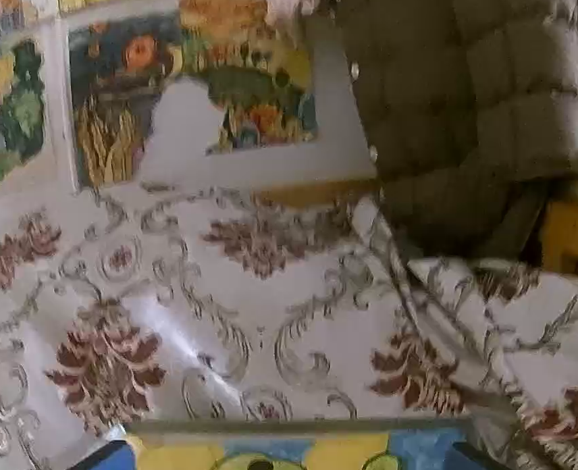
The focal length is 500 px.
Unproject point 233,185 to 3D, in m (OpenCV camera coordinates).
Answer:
(-0.118, -0.109, 1.082)

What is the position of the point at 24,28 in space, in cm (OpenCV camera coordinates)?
(-60.6, -51.1, 99.0)

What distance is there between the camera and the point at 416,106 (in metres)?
0.693

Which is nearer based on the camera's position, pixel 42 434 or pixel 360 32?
pixel 42 434

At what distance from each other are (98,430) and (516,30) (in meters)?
0.648

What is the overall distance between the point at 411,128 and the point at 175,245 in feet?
1.242

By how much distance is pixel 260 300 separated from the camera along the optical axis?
23.55 inches

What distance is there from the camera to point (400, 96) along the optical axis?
712 millimetres

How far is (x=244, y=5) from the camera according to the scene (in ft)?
3.342

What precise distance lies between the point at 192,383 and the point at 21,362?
9.10 inches

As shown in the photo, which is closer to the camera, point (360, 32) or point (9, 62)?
point (360, 32)

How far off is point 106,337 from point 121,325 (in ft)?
0.077

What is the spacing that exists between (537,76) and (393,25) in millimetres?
266

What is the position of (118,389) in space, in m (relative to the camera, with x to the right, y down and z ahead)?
(-0.190, 0.166, 0.513)

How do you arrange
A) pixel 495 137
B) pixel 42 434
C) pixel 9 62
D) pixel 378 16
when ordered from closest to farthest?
pixel 42 434
pixel 495 137
pixel 378 16
pixel 9 62

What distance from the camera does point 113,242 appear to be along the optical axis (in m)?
0.697

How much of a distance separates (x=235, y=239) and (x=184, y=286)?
4.12 inches

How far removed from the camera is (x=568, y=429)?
29.2 centimetres

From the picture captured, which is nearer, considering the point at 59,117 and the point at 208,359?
the point at 208,359

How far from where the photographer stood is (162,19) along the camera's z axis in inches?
39.92

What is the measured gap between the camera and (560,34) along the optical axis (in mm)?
475

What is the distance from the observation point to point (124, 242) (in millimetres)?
695

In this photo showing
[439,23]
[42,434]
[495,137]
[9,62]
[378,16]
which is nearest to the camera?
[42,434]
